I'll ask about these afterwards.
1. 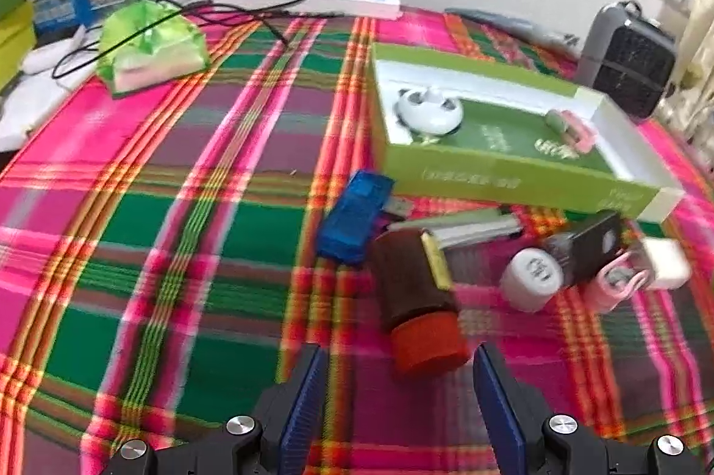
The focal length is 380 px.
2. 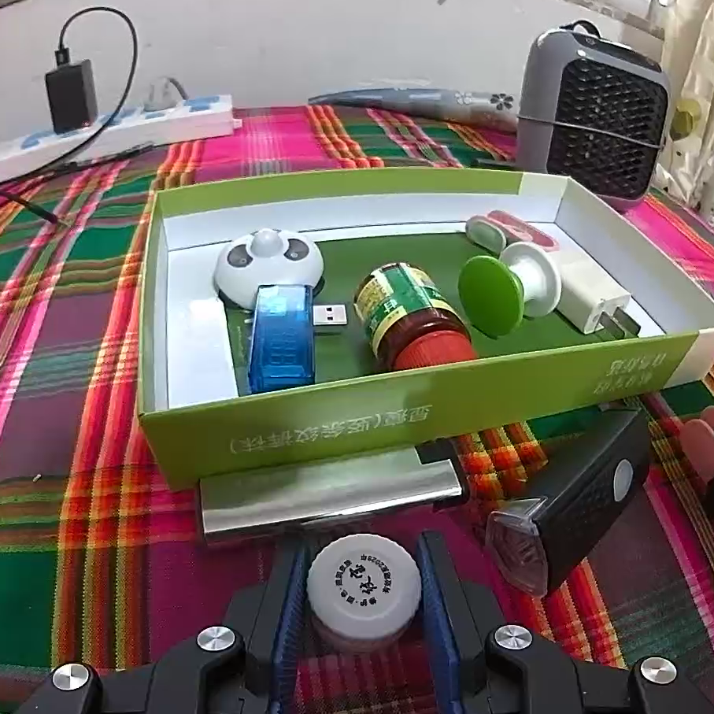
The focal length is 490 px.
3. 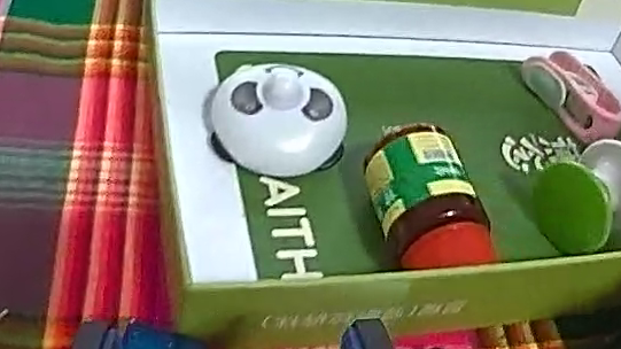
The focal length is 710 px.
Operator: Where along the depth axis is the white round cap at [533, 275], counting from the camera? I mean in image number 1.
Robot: 16.8cm
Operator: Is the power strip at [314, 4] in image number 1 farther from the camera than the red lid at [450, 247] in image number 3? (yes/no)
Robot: yes
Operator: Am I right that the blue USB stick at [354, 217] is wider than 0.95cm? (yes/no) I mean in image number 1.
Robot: yes
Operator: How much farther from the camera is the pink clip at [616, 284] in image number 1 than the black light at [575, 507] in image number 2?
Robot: 6.5cm
